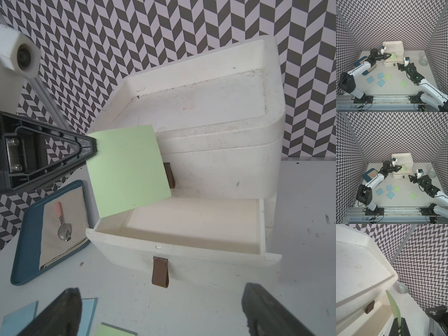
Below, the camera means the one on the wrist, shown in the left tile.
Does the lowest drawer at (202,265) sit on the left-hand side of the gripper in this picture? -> No
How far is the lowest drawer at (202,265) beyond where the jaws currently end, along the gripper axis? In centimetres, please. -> 9.9 cm more.
